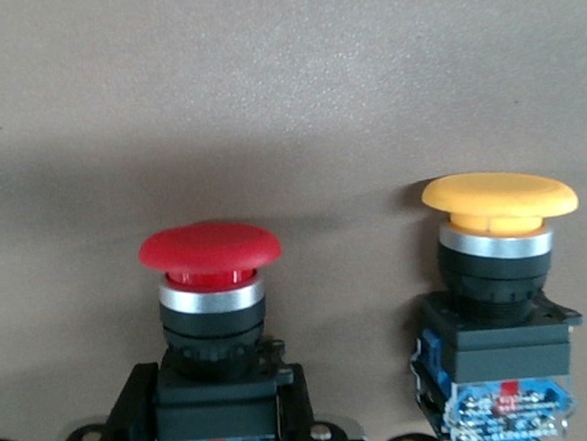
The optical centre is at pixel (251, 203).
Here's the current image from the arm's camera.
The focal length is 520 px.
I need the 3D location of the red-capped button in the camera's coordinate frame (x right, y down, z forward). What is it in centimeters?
-1.1, 1.3, 13.0

